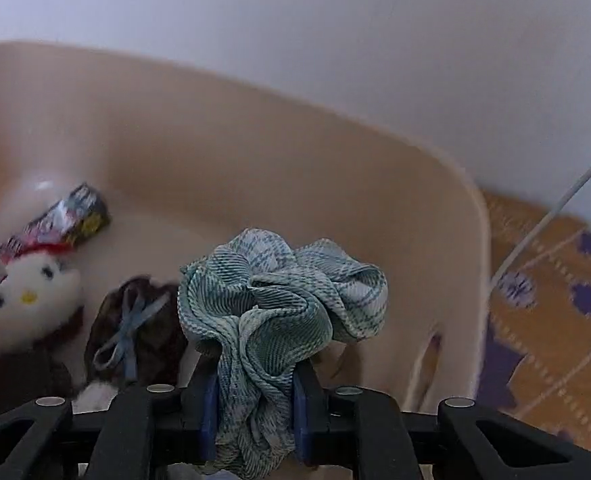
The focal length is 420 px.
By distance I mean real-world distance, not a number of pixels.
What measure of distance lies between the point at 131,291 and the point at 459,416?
183 mm

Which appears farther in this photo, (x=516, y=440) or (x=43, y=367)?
(x=43, y=367)

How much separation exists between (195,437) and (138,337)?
0.130 metres

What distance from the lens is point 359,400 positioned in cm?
9.2

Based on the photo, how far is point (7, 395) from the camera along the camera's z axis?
0.535 feet

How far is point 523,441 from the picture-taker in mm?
73

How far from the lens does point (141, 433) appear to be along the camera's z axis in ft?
0.239

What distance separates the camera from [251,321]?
11.5 cm

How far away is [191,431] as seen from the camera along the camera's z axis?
3.34 inches

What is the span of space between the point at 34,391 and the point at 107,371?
0.041 meters

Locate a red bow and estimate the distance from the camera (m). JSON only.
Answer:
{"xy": [48, 248], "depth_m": 0.222}

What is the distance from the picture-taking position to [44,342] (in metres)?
0.197

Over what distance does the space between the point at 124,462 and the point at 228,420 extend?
0.050 meters

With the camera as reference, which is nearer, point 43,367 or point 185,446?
point 185,446

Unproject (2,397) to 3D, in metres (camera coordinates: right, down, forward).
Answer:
(-0.146, 0.081, 0.161)

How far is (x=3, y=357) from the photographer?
17.4 centimetres

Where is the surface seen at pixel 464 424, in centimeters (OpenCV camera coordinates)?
(3.8, 4.0, 8.0)
